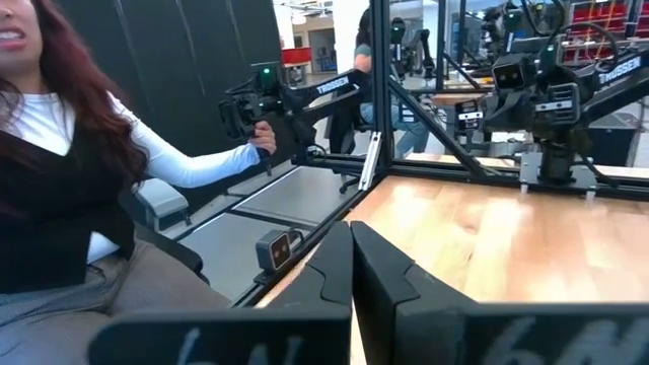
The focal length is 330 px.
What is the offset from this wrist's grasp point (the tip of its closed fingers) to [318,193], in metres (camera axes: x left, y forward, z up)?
(0.049, 3.223, -0.110)

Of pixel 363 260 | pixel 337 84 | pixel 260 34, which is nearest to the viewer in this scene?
pixel 363 260

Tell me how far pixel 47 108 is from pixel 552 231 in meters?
0.931

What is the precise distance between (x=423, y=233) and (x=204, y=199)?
302.9 centimetres

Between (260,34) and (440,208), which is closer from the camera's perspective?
(440,208)

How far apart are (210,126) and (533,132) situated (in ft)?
9.550

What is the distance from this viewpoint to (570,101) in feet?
1.608

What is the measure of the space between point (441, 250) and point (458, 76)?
6.791 feet

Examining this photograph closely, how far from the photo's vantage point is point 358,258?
0.087 m

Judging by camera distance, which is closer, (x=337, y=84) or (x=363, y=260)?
(x=363, y=260)

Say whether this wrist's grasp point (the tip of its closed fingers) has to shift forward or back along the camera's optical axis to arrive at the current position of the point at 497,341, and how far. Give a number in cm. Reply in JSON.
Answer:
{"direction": "back", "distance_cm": 7.3}

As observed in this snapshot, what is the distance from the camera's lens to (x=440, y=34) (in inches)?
91.54

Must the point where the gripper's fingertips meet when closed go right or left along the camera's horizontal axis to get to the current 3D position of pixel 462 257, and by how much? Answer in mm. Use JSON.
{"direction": "right", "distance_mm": 196}

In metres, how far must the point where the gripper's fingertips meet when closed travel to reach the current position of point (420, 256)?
0.422

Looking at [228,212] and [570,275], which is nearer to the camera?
[570,275]

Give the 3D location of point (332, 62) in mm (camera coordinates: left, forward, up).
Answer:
(-128, 4486, 1603)

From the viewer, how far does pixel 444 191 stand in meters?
0.703

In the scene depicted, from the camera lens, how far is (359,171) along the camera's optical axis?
2.912ft

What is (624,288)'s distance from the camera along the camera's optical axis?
0.400 metres

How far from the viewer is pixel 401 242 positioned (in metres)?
0.534

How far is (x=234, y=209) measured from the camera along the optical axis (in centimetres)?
318.7

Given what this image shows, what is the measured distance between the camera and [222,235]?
106.65 inches

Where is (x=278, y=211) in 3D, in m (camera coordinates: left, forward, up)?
(0.405, 3.028, -0.284)

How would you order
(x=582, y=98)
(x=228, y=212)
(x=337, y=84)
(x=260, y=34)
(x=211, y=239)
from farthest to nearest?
(x=260, y=34) → (x=228, y=212) → (x=211, y=239) → (x=337, y=84) → (x=582, y=98)

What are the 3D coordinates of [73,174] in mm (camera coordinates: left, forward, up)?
(491, 645, 11)

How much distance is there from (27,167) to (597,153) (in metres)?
2.535

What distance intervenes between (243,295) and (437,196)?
0.434 metres
